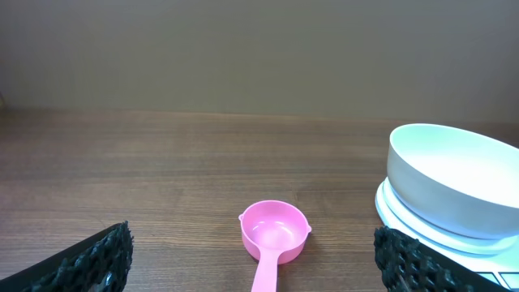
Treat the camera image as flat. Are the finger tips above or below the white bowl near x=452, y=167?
below
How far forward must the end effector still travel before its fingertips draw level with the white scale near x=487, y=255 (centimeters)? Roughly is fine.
~13 cm
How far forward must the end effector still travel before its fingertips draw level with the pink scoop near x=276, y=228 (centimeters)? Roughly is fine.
~17 cm
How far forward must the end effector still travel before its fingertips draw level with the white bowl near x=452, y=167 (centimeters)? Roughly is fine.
~24 cm
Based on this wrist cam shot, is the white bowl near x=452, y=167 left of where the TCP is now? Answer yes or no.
no
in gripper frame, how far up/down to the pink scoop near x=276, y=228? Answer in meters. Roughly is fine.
0.15 m down
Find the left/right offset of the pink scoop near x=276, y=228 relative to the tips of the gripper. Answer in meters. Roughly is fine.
0.02 m right
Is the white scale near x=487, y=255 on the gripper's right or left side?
right
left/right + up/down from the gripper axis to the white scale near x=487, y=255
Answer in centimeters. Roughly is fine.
24 cm right, then 15 cm down
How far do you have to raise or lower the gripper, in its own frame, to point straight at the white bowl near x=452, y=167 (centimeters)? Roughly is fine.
11 cm down
